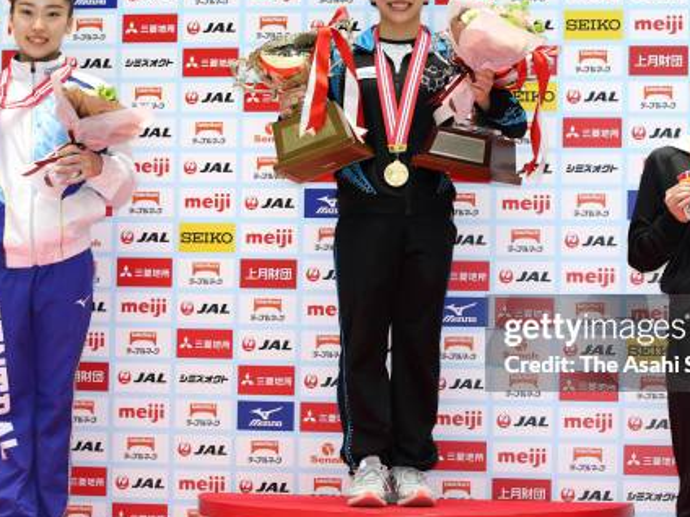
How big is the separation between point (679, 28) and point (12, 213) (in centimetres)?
265

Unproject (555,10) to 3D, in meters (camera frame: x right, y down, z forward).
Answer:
(0.77, -0.91, 9.50)

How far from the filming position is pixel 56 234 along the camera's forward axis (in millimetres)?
8151

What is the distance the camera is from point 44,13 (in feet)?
27.2

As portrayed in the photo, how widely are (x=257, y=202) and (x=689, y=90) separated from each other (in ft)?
5.38

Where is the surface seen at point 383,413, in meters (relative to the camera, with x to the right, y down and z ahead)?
(0.12, 0.47, 7.86)

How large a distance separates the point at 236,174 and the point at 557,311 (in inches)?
51.4

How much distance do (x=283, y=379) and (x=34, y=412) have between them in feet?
5.00

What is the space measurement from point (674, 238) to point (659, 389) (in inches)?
65.2

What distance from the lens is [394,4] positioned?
26.2 feet

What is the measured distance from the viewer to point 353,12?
963 cm

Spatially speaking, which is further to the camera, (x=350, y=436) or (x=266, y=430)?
(x=266, y=430)

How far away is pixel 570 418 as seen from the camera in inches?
368

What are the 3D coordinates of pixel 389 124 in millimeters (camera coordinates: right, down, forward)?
(135, -404, 7839)

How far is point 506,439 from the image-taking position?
30.8ft

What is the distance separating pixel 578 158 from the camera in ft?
31.0

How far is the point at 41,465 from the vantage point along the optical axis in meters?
8.21

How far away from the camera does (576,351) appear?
9.50 metres

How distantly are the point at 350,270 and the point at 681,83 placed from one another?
6.63 feet

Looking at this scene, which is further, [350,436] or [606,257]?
[606,257]
